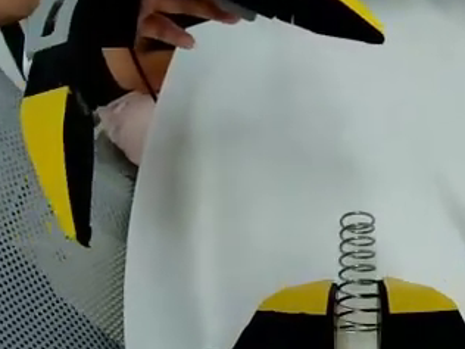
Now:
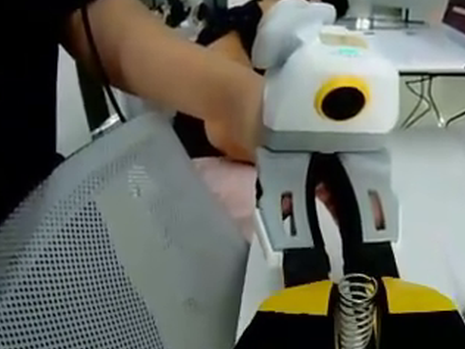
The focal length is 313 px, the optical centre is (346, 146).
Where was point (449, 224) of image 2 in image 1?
[425, 96]
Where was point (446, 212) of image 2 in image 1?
[417, 80]
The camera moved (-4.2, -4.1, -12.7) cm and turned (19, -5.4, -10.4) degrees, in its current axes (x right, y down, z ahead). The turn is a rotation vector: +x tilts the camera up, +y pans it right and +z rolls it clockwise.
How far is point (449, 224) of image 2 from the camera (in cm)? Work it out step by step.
Same point in image 1: (425, 96)
Lens distortion: too large to triangulate
Estimated depth: about 35.0 cm
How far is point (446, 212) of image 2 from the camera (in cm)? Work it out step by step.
Same point in image 1: (417, 80)
Lens distortion: too large to triangulate
Estimated depth: about 36.8 cm
